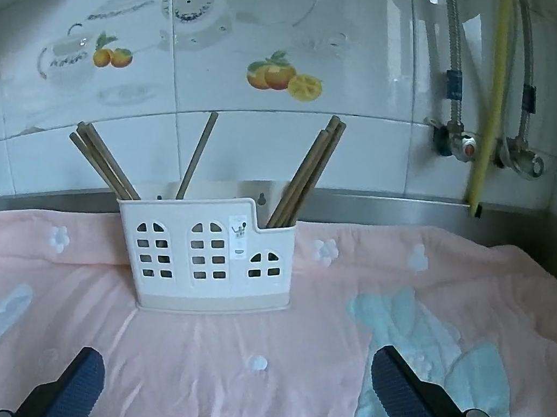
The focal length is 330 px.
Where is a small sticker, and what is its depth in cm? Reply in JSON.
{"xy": [237, 224], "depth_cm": 34.5}
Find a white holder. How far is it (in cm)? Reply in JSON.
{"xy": [198, 256], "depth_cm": 36.4}
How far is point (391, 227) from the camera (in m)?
0.436
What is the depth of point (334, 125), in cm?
26.0
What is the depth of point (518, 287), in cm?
36.0
